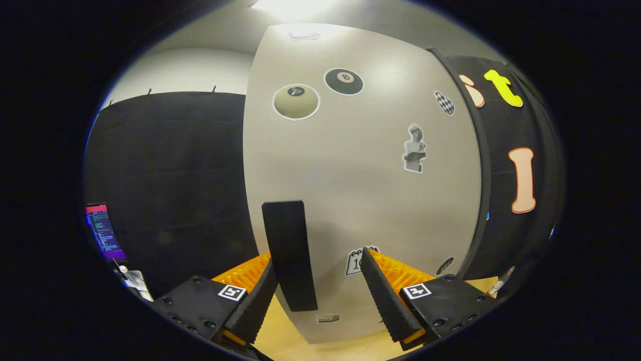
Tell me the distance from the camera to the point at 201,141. Around 70.8 centimeters.
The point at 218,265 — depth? 68.7 centimeters or so.
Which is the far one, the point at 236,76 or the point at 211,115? The point at 236,76, by depth.
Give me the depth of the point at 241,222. It's about 85.2 centimeters away.
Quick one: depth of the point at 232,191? Depth: 84.3 centimeters.
